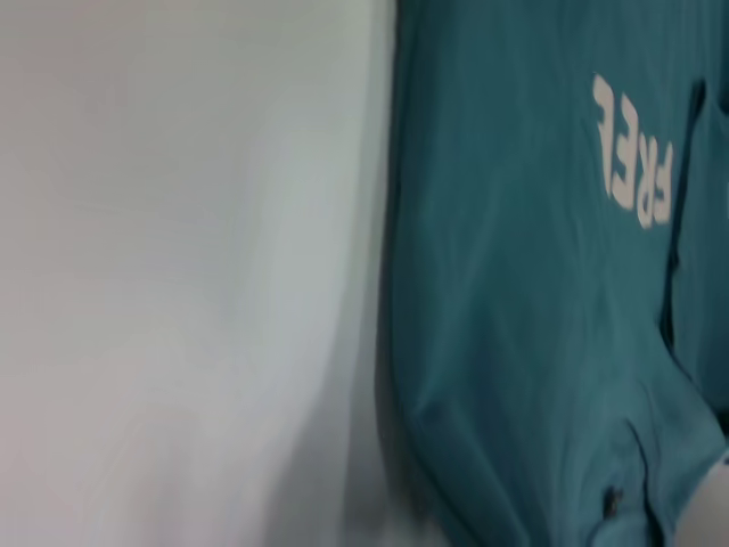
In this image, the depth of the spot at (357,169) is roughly 7in.
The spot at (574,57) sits 11in from the camera.
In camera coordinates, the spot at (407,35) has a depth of 7in.
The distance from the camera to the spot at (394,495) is 8in.
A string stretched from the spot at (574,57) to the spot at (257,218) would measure 7in.
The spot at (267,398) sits 6in from the camera.
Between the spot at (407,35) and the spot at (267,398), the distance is 4in.
